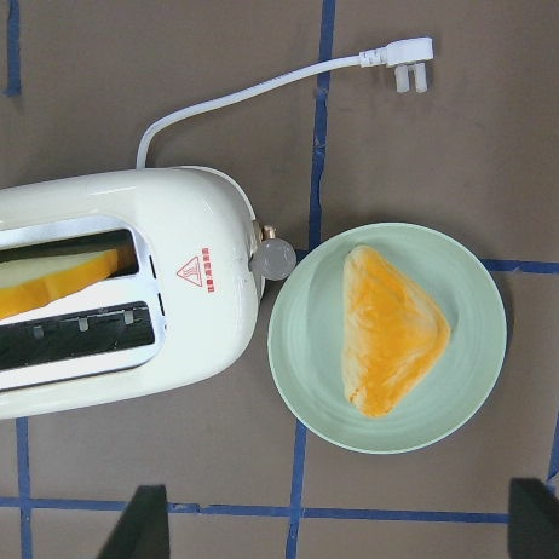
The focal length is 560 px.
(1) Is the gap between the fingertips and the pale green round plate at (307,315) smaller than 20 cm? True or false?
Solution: False
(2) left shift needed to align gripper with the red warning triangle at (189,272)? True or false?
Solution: True
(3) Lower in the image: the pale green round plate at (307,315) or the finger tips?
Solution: The finger tips
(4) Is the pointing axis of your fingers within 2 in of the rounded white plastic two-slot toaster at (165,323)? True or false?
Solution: False
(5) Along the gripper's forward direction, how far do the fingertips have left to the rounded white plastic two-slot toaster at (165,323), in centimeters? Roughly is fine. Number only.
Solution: 16
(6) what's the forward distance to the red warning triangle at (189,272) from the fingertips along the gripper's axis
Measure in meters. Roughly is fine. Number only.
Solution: 0.16
